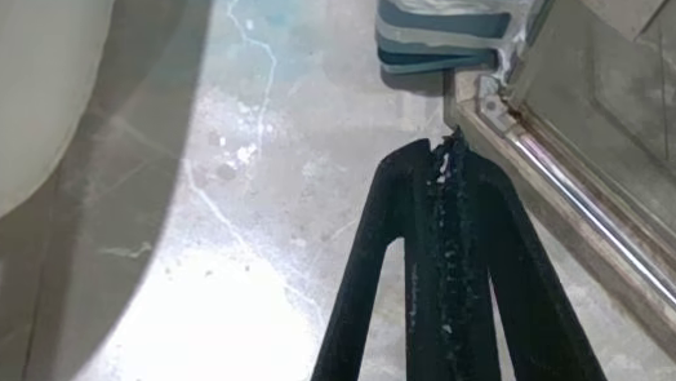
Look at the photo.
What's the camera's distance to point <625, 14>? 49.1 cm from the camera.
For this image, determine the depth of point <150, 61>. Approximately 76.6 cm.
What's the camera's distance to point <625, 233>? Approximately 68.4 cm.
